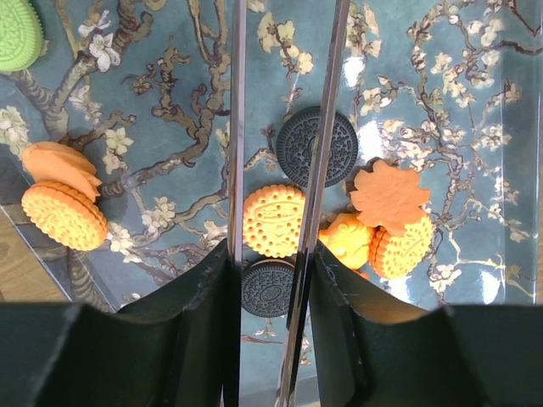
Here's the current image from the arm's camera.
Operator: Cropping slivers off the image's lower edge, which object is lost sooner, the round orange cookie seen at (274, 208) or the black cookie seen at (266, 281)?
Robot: the black cookie
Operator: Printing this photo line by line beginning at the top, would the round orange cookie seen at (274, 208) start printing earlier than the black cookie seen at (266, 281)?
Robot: yes
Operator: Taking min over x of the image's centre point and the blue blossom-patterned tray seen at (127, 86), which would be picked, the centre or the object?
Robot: the object
